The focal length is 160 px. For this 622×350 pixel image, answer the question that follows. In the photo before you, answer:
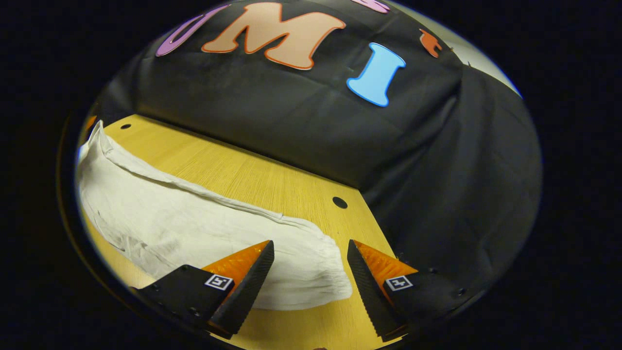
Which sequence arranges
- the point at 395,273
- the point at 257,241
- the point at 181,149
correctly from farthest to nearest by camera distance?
1. the point at 181,149
2. the point at 257,241
3. the point at 395,273

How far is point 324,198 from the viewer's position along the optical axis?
46.1 cm

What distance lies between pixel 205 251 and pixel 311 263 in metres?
0.17

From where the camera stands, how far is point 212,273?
64 mm

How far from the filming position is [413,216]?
0.58 meters

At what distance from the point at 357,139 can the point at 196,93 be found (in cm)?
55.5

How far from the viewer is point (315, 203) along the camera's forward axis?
0.41m

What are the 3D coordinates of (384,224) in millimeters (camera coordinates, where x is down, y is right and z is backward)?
(256, 364, -685)

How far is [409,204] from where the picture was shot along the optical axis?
0.63m

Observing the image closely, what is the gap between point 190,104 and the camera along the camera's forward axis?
32.5 cm

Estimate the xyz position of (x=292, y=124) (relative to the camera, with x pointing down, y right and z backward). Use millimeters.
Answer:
(-181, -55, -432)

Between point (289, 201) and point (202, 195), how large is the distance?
0.20 m

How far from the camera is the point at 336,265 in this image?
9.38 inches

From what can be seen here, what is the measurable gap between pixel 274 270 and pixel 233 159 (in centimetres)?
35.7

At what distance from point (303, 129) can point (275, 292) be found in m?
0.45

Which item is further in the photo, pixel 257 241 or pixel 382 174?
pixel 382 174

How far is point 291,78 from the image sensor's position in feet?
1.10

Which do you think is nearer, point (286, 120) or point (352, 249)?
point (352, 249)

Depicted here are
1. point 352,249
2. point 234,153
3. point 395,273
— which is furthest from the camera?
point 234,153

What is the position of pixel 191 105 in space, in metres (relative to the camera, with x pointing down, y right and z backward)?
(-0.266, -0.381, -0.330)

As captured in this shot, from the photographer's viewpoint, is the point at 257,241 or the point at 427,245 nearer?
the point at 257,241

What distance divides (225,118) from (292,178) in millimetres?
304

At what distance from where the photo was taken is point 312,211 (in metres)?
0.38
